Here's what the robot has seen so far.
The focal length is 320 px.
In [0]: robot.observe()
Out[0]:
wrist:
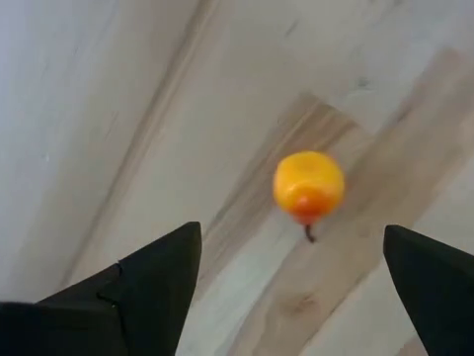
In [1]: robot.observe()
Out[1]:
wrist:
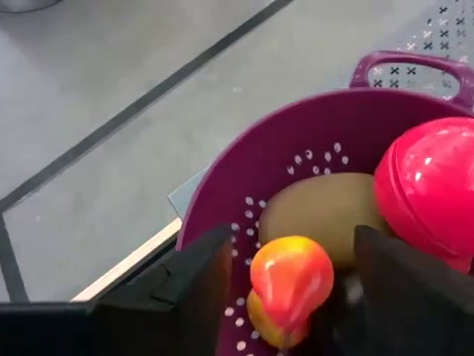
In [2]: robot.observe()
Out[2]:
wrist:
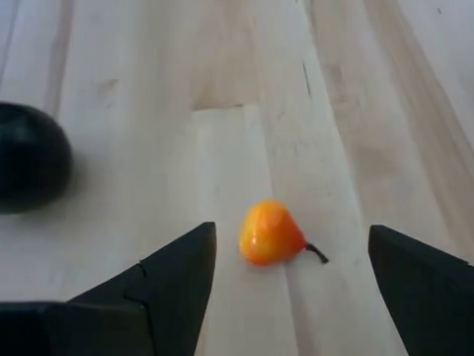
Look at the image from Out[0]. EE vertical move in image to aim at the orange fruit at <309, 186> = up
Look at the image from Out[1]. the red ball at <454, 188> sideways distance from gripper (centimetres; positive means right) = +5.4
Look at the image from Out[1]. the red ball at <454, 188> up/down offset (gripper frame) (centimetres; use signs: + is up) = +1.6
